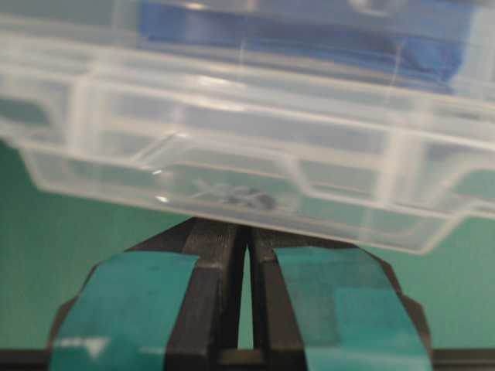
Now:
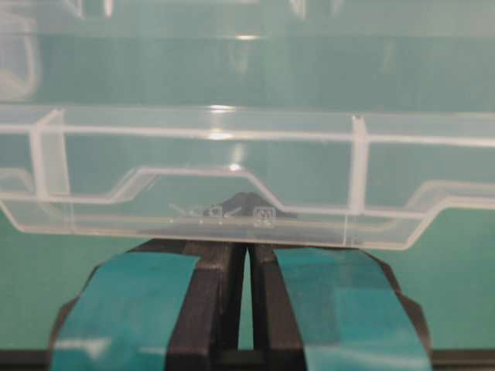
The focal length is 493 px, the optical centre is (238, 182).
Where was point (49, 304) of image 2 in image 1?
[433, 323]
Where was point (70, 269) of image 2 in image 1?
[471, 289]
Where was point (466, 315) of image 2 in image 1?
out of view
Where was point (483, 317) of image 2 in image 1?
out of view
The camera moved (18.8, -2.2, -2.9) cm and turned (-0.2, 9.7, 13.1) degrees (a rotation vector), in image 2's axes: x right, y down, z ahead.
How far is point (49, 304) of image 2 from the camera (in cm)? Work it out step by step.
Match in image 1: (433, 323)
Lens distortion: small
Without the rotation = (433, 323) rotated by (0.2, -9.7, -13.1) degrees = (367, 278)
Parallax in x = 367 - 49 = 318 px
Pixels from centre = 367 - 238 = 129 px
Depth = (focal length * move right - pixels from centre * move ahead) / parallax = (493 * 18.8 - 129 * (-2.9)) / 318 = (9268.4 - (-374.1)) / 318 = 9642.5 / 318 = 30.3 cm
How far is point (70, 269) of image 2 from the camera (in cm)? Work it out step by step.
Match in image 1: (471, 289)
Lens distortion: small
Without the rotation = (471, 289) rotated by (0.2, -9.7, -13.1) degrees = (392, 238)
Parallax in x = 392 - 70 = 322 px
Pixels from centre = 392 - 238 = 154 px
Depth = (focal length * move right - pixels from centre * move ahead) / parallax = (493 * 18.8 - 154 * (-2.9)) / 322 = (9268.4 - (-446.6)) / 322 = 9715 / 322 = 30.2 cm
